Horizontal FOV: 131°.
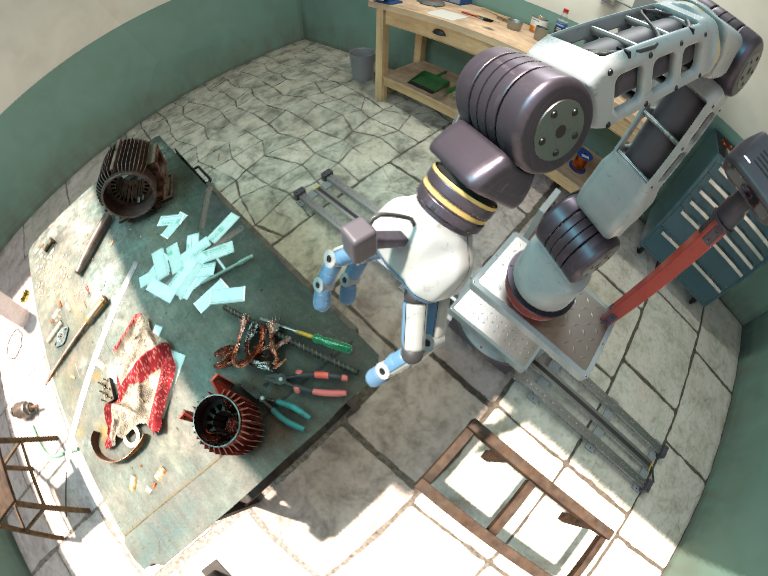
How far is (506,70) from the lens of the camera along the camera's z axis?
0.556ft

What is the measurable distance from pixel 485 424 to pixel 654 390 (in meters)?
1.094

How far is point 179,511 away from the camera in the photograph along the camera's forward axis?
19.96 inches

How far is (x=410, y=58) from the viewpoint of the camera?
2.556 m

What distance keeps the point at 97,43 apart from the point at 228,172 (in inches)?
77.53

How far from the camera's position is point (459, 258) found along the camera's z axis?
0.242 m

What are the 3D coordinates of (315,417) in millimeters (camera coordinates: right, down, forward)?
(-137, 259, 628)

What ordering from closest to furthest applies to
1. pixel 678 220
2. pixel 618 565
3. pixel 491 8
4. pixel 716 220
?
1. pixel 716 220
2. pixel 618 565
3. pixel 678 220
4. pixel 491 8

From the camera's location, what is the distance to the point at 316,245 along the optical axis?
178.1cm

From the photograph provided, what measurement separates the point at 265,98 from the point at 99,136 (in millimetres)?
1749

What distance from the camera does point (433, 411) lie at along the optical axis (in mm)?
1396

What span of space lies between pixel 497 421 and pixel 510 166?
1.426 m

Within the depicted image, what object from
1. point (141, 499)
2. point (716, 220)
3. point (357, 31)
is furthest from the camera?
point (357, 31)

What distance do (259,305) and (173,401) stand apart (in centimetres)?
30.7

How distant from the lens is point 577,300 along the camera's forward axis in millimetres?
712

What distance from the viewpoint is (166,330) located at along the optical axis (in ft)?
2.291

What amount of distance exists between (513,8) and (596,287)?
194.8cm

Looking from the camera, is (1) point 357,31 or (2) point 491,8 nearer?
(2) point 491,8

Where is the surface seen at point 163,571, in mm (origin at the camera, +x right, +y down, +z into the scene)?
(-1055, 1356, 939)

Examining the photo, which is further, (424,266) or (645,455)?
(645,455)

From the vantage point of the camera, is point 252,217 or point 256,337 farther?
point 252,217

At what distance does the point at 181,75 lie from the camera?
8.120 feet

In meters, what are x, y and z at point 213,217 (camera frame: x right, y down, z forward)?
(-0.487, -0.201, 0.859)
